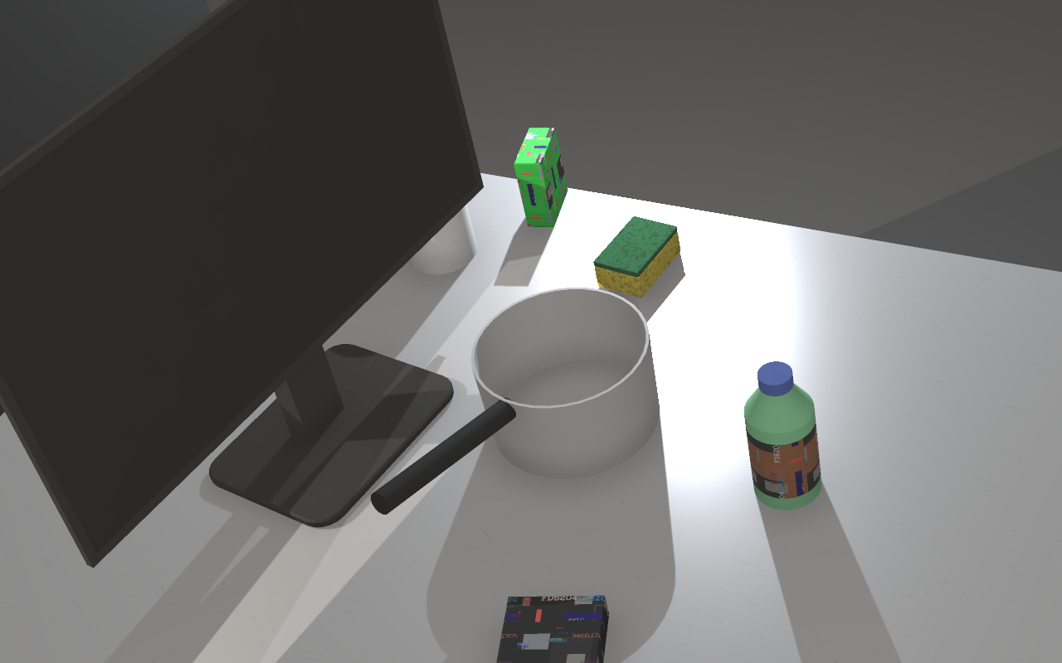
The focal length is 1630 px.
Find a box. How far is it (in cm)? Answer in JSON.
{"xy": [541, 177], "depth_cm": 179.2}
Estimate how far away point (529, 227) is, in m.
1.844
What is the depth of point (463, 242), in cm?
179.6
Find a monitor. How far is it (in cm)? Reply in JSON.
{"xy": [231, 263], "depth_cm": 144.9}
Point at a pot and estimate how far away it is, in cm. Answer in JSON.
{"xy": [548, 370], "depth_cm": 164.8}
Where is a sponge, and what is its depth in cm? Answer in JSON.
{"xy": [637, 256], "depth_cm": 171.2}
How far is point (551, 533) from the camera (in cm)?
148.6
